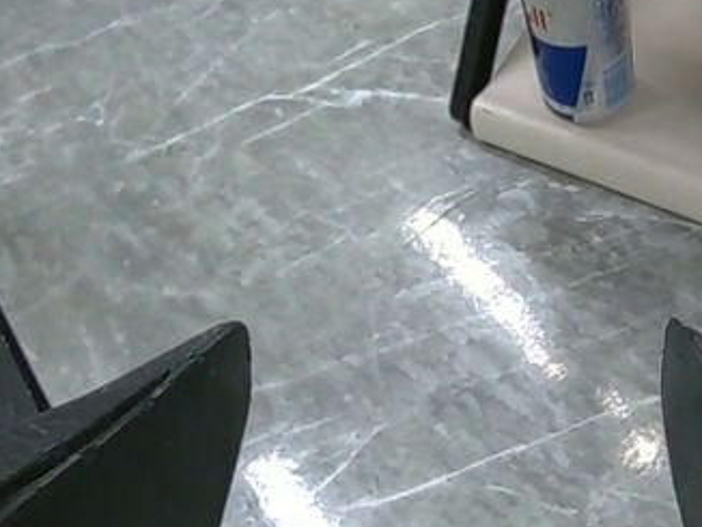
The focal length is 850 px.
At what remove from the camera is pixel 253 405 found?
484mm

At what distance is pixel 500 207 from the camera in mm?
482

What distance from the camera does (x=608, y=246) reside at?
448mm

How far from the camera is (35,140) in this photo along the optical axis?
0.642 meters

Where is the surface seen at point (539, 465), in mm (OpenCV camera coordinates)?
(93, 100, 411)

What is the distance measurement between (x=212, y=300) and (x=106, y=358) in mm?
72

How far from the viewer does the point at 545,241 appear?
1.515ft

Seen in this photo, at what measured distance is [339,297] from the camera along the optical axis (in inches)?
19.44

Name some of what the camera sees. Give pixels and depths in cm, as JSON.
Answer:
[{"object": "worktop", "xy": [207, 158], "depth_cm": 57.7}]

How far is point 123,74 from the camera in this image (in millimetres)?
642

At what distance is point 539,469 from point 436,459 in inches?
2.10

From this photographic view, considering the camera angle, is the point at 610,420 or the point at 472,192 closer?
the point at 610,420

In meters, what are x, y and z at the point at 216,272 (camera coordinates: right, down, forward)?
(-0.080, 0.005, 0.533)

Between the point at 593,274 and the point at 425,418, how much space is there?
0.386ft

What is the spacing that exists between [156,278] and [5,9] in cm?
32.2

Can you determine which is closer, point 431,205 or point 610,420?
point 610,420

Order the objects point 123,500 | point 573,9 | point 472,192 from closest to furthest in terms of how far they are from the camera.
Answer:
point 123,500 → point 573,9 → point 472,192

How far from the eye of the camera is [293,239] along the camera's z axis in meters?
0.523
